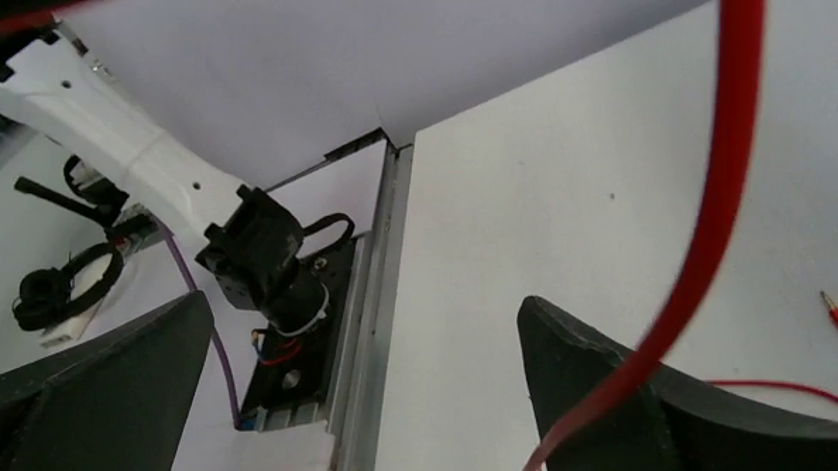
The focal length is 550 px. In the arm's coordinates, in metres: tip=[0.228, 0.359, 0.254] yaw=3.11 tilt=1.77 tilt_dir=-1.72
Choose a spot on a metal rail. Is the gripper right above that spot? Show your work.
Metal rail: pixel (366, 367)
Going straight down, the gripper lands: below the picture
Error right in the picture ~ -0.141 m
Error up in the picture ~ 0.212 m
Picture right, in the arm's axes = (cos(yaw), sin(yaw)) = (cos(3.11), sin(3.11)) = (-1.000, 0.032)
Picture up, in the arm's axes = (-sin(yaw), cos(yaw)) = (-0.032, -1.000)
Move = error right * picture right + error up * picture up = -0.141 * (-1.000, 0.032) + 0.212 * (-0.032, -1.000) = (0.134, -0.217) m
New position = tip + move = (0.228, 0.359) + (0.134, -0.217) = (0.362, 0.142) m
Length of the move = sqrt(0.134**2 + (-0.217)**2) = 0.255 m
Lined up (within 0.02 m)? 0.255 >= 0.02, so no
